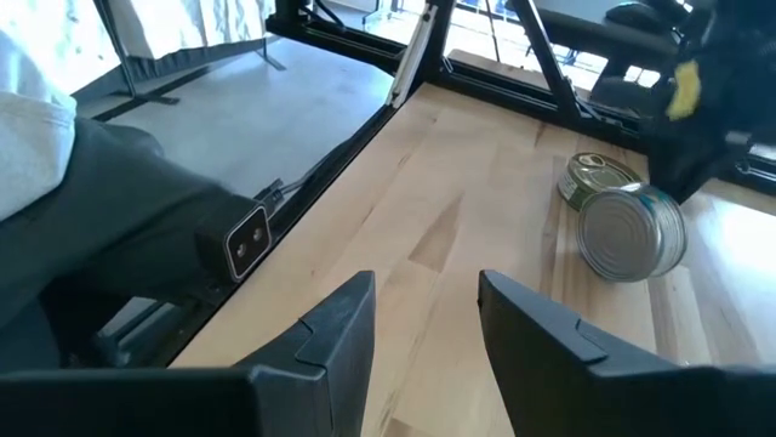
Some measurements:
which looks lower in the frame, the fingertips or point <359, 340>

point <359, 340>

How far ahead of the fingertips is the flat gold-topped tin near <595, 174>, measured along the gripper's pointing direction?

327 millimeters

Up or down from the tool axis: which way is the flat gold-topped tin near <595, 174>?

down

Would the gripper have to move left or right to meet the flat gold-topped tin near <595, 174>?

right

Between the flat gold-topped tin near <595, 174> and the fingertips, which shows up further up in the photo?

the flat gold-topped tin near <595, 174>

